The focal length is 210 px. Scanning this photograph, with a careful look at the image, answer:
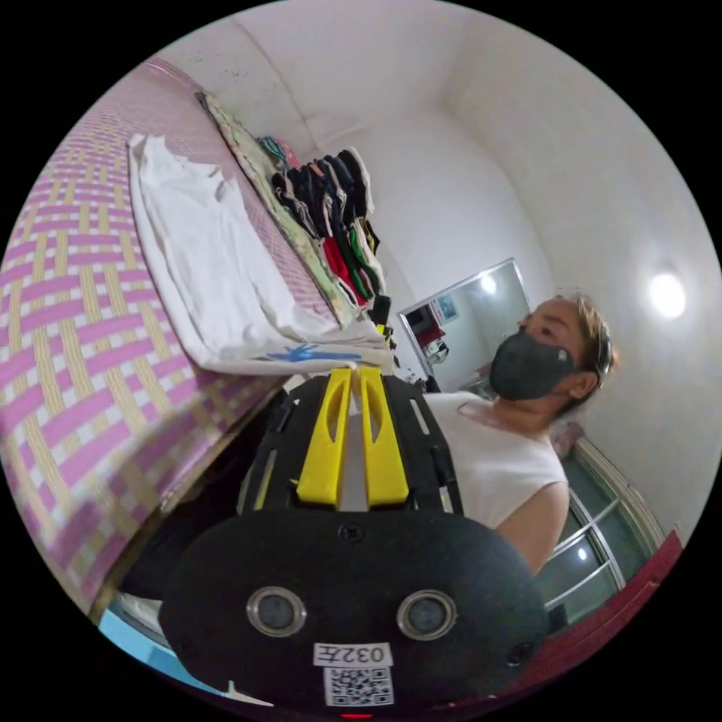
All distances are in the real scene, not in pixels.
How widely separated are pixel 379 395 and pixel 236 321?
27.4 cm

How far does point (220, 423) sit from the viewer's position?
202 mm

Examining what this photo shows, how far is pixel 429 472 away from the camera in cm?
6.8

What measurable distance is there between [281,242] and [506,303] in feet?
9.38

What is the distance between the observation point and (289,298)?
48.5 cm

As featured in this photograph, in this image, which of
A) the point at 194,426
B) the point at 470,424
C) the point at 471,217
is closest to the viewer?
the point at 194,426

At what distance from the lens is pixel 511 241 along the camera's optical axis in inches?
78.44

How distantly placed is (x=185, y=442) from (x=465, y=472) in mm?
356

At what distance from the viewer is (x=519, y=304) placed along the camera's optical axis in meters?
2.33

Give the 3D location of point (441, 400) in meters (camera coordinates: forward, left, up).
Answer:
(0.470, -0.180, -0.073)

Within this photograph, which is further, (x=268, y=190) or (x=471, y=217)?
(x=471, y=217)

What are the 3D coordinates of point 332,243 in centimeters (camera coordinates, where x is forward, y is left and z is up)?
(93.3, 15.6, 61.9)

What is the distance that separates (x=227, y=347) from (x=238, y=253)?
23.8cm

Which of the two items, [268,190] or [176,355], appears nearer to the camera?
[176,355]

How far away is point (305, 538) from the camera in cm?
4.4

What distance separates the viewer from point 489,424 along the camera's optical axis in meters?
0.36

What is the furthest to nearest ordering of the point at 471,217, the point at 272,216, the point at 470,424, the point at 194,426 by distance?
the point at 471,217 > the point at 272,216 > the point at 470,424 > the point at 194,426

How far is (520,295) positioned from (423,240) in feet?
4.91

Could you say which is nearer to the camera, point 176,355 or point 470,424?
point 176,355

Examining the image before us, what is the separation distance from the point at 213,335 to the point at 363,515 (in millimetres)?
265

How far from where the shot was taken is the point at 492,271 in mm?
2222

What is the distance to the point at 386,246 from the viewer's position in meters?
2.19

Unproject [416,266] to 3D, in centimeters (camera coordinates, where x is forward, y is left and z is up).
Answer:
(224.4, -60.0, 118.1)
